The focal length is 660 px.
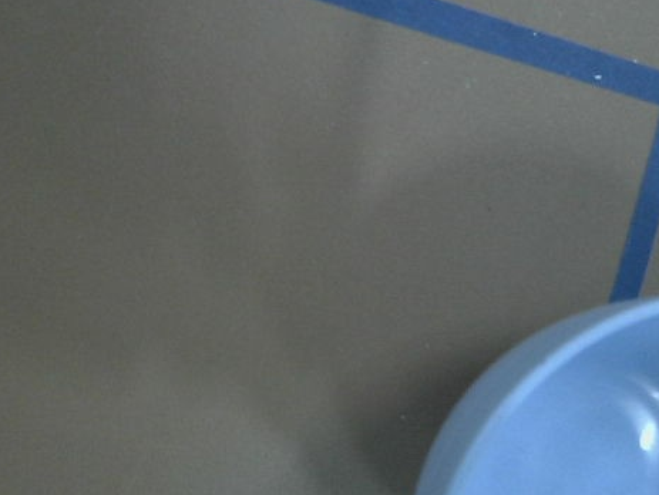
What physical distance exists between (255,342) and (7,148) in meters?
0.081

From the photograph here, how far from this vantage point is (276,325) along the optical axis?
190 millimetres

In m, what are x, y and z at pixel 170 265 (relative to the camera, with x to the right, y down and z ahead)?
(-0.043, 0.005, 0.183)

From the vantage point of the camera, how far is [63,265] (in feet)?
0.587

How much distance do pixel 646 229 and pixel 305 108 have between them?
114mm

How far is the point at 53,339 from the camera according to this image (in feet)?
0.595

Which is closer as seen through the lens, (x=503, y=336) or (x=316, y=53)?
(x=316, y=53)

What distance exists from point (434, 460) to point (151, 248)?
0.313 ft

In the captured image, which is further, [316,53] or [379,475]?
[379,475]

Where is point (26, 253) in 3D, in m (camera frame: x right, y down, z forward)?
(-0.078, 0.002, 0.177)

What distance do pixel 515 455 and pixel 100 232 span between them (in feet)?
0.436

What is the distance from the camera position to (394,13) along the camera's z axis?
7.14 inches

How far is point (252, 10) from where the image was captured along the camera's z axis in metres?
0.176

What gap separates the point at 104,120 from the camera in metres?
0.175

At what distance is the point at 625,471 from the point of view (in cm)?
19.8

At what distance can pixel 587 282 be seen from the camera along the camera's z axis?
0.203 metres

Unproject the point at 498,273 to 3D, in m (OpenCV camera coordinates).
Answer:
(0.051, 0.008, 0.198)

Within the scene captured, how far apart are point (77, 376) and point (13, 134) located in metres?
0.066

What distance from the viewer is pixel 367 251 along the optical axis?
0.626 ft

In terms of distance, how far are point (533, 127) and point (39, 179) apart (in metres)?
0.137
